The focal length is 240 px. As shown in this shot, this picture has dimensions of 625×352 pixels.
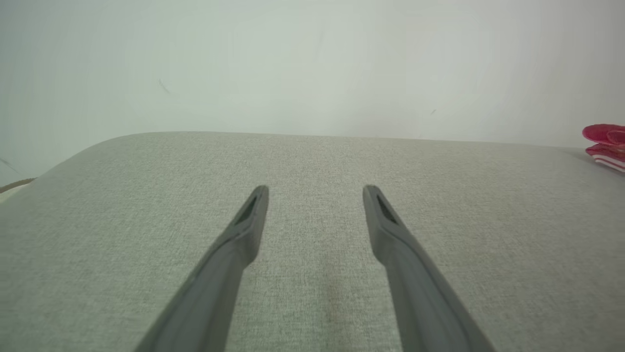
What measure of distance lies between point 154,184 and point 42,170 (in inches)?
22.16

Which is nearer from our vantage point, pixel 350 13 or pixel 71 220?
pixel 71 220

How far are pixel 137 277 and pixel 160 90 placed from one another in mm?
432

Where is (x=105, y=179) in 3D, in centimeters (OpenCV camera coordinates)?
(-20.9, 1.0, 23.8)

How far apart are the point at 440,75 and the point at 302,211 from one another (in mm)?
456

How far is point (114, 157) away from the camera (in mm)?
280

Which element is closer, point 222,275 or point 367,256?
point 222,275

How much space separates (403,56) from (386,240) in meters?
0.483

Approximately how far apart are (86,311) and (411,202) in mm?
242

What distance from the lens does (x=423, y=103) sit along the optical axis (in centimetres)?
51.1

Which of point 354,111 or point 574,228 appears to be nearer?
point 574,228

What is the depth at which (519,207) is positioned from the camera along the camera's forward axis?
0.220m

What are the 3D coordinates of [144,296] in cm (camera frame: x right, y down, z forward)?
(-9.8, 7.5, 13.7)

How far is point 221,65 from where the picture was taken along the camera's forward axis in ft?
1.481

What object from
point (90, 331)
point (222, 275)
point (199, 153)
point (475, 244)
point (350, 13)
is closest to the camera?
point (222, 275)

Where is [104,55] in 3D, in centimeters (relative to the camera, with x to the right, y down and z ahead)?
(-38.3, -21.2, 42.8)

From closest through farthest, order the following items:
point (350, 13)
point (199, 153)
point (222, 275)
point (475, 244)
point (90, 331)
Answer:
point (222, 275)
point (90, 331)
point (475, 244)
point (199, 153)
point (350, 13)

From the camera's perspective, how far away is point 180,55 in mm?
438

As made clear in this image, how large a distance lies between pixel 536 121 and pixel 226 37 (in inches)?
27.93

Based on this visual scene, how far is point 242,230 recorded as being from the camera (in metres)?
0.081

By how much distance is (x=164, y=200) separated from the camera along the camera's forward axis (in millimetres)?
209

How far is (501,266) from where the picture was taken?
0.163m

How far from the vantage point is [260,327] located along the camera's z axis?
127 mm
